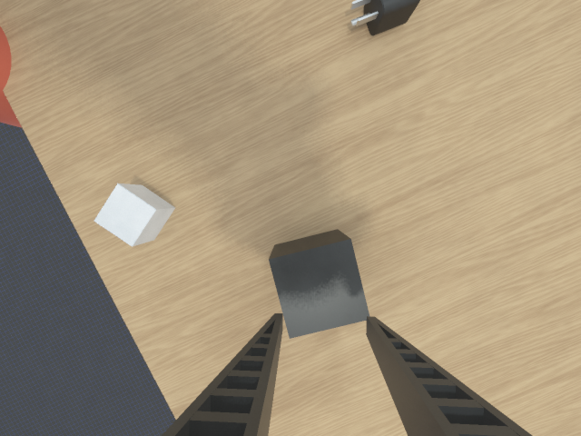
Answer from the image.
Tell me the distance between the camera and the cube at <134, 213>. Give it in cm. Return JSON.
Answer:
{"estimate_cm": 20.7}
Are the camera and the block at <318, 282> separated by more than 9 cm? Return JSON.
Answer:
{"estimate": true}
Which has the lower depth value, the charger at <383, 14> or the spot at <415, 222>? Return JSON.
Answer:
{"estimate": "charger at <383, 14>"}
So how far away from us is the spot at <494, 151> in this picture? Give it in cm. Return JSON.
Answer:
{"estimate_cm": 23.3}
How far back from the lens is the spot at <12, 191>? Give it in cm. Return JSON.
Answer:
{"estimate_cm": 92.5}
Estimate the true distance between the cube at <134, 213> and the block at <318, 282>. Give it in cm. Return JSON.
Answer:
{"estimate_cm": 14.5}
